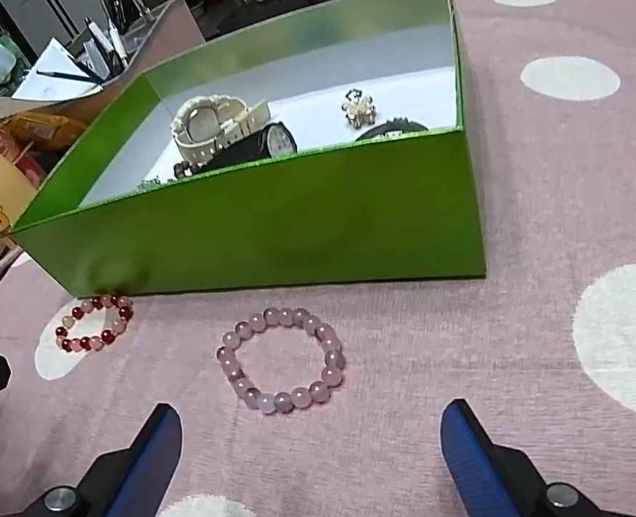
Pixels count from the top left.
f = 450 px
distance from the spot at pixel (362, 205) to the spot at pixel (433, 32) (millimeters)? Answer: About 203 mm.
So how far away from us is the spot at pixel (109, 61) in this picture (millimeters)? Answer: Depth: 469 mm.
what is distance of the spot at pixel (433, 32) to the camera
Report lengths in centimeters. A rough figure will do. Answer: It's about 28 cm away.
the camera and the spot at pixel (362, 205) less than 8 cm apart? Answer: No
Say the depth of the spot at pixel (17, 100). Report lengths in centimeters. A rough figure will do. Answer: Depth: 39 cm.
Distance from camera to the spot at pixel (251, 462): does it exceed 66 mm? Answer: Yes
